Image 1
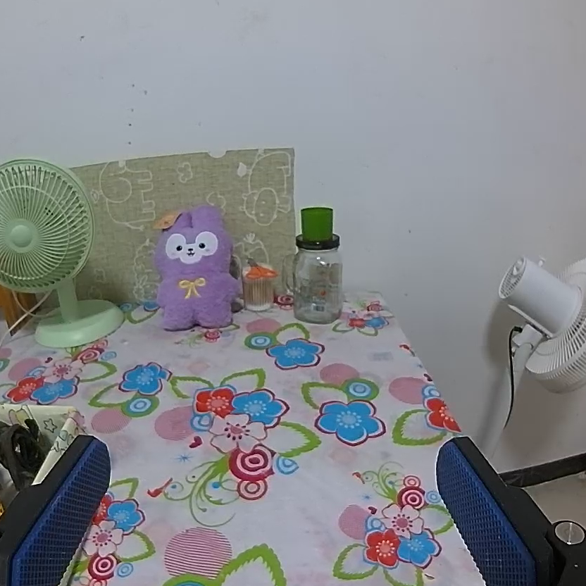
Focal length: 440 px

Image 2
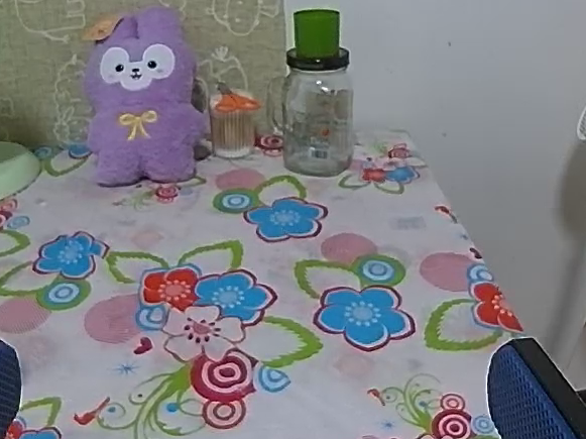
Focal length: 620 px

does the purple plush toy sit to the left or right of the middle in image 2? left
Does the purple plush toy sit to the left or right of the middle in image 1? left
